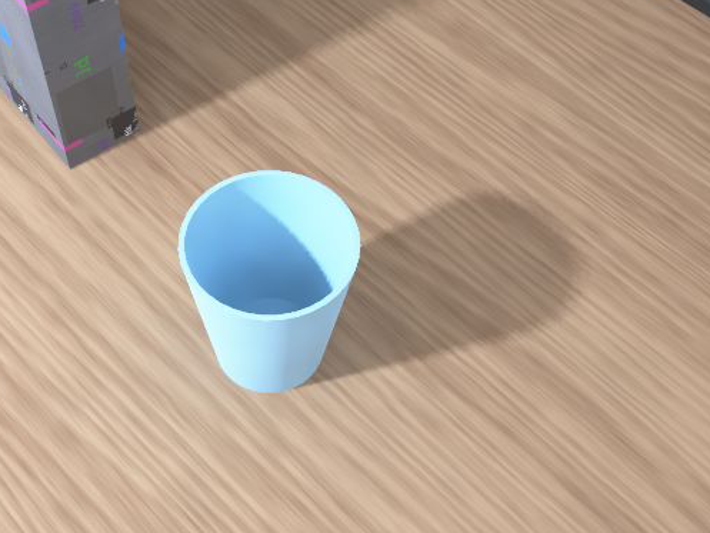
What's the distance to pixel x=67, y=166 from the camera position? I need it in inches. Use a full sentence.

Pixel x=67, y=166 has a depth from the camera of 24.9in.

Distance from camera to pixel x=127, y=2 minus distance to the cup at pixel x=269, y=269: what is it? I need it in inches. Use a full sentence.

Subtracting the depth of the cup at pixel x=269, y=269 from that of pixel x=127, y=2 gives 6.2in.

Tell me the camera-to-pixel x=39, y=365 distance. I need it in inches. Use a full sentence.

The range from the camera to pixel x=39, y=365 is 21.9in.

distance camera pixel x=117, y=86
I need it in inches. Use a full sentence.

Pixel x=117, y=86 sits 23.9in from the camera.

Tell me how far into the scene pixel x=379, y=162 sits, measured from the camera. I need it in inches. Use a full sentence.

The depth of pixel x=379, y=162 is 25.8in.

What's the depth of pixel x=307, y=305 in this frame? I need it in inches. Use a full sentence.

Looking through the camera, pixel x=307, y=305 is about 22.7in away.

